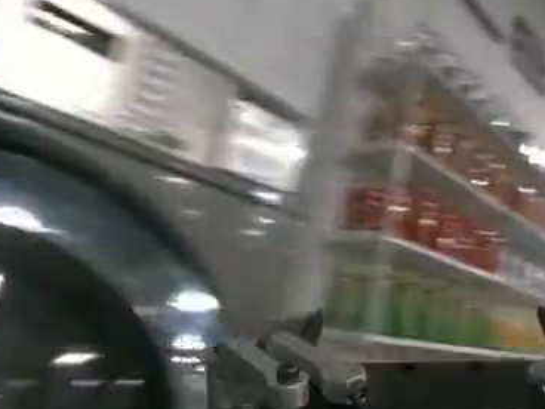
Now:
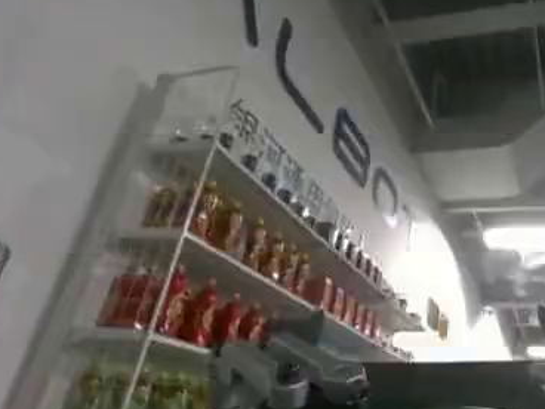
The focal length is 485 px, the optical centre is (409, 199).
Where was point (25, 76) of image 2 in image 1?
[258, 15]
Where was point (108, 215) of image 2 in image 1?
[334, 134]
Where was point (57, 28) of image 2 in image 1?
out of view
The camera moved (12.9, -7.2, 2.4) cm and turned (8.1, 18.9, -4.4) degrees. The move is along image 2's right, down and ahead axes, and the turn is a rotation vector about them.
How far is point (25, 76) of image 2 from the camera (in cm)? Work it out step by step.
Same point in image 1: (258, 15)
Lens distortion: too large to triangulate
Depth by eye ≈ 110.0 cm
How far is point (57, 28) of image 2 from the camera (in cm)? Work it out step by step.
Same point in image 1: out of view, so can't triangulate
Depth by eye ≈ 117.3 cm
